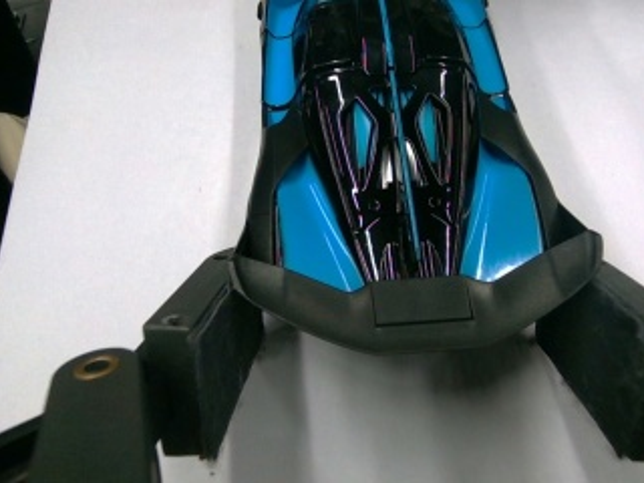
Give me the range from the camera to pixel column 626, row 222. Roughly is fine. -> Pixel column 626, row 222 appears at a camera distance of 11 cm.
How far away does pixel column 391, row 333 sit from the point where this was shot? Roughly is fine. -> The photo places pixel column 391, row 333 at a depth of 7 cm.
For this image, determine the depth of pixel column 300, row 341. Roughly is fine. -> From where the picture was taken, pixel column 300, row 341 is about 11 cm away.
